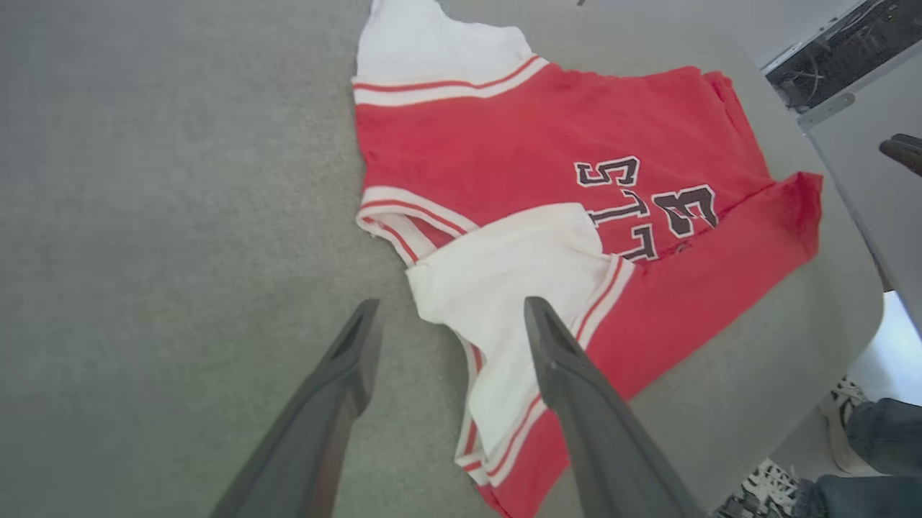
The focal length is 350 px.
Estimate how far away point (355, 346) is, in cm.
8.9
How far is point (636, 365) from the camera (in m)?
0.230
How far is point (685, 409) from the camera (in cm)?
24.3
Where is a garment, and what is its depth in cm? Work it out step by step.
Pixel: (571, 185)
Endpoints: (365, 26), (676, 362)
Size in the image = sqrt((676 - 365)^2 + (362 - 26)^2) = 458 px
Actual size: about 32.8 cm
Depth = focal length * actual size / size in the image = 350 * 32.8 / 458 = 25.1 cm
